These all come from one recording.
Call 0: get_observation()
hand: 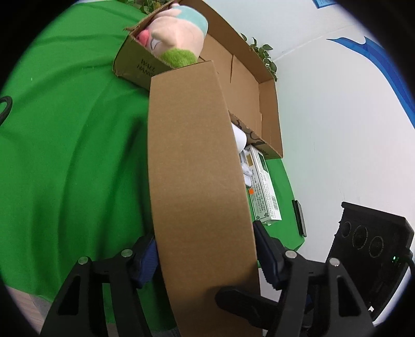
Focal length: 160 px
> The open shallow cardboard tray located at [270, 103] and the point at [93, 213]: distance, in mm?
Straight line: 587 millimeters.
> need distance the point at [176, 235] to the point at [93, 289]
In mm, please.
Looks like 63 millimeters.
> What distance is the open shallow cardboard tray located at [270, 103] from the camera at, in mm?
Roughly 500 millimeters.
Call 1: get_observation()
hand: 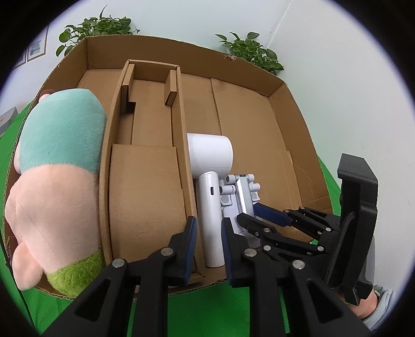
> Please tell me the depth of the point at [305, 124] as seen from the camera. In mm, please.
About 280 millimeters.
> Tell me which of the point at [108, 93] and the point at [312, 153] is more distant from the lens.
The point at [312, 153], by depth.
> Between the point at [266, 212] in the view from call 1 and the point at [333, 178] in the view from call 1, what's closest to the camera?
The point at [266, 212] in the view from call 1 is nearer.
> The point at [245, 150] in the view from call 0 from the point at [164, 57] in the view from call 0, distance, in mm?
That's roughly 271 millimeters.
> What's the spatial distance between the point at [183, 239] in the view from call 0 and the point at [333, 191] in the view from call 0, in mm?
Straight line: 790 millimeters.
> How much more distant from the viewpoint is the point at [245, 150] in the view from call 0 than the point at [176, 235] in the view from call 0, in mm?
270 millimeters.
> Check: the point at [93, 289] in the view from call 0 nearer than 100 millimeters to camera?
Yes.
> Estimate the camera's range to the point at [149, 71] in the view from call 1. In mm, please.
Its depth is about 180 millimeters.
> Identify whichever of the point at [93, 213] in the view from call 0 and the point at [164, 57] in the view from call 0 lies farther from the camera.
The point at [164, 57] in the view from call 0 is farther.
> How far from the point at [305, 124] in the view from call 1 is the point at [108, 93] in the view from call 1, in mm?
approx 380 millimeters
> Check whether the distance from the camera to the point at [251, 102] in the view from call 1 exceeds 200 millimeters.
Yes.
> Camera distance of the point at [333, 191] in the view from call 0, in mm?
I'd say 592 millimeters.
